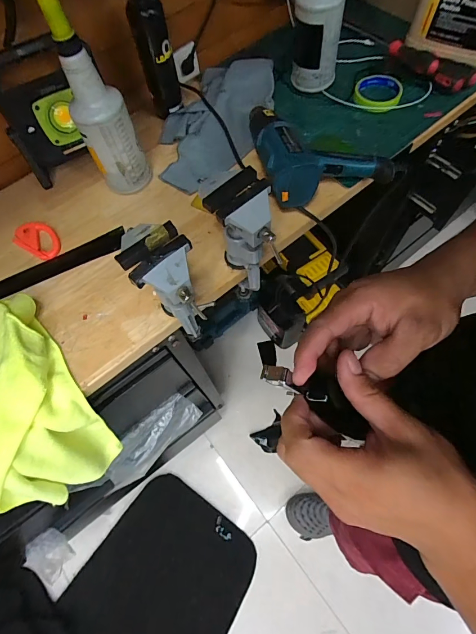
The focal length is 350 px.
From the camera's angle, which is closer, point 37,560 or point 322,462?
point 322,462

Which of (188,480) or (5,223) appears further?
(188,480)

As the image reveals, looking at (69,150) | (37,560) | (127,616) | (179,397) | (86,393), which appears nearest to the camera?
(86,393)

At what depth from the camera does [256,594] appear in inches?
41.37

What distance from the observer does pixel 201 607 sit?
3.411ft

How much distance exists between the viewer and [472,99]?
65.7 centimetres

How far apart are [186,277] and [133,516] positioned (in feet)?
3.40

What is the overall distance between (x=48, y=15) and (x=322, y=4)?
0.41 meters

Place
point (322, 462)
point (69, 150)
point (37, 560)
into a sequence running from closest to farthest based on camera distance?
1. point (322, 462)
2. point (69, 150)
3. point (37, 560)

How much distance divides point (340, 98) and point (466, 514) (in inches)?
27.97

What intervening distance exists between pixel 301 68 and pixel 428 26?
0.25m

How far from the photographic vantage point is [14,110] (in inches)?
21.44

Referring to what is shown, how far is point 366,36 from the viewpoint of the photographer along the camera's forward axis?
712 millimetres

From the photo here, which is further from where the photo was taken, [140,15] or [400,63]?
[400,63]

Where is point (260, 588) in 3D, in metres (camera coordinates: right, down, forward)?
(0.062, 0.791, 1.057)

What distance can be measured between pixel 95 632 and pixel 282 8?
5.533 ft

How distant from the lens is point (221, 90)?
68.4 cm

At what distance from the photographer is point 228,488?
3.817 feet

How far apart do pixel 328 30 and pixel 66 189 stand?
1.768 feet

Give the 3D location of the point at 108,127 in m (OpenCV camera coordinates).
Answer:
(-0.194, -0.283, 0.494)

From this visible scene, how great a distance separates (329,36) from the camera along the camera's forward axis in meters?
0.58

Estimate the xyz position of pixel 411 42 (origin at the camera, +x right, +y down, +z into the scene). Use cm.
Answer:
(33.5, -53.2, 65.8)

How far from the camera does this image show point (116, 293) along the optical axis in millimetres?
535
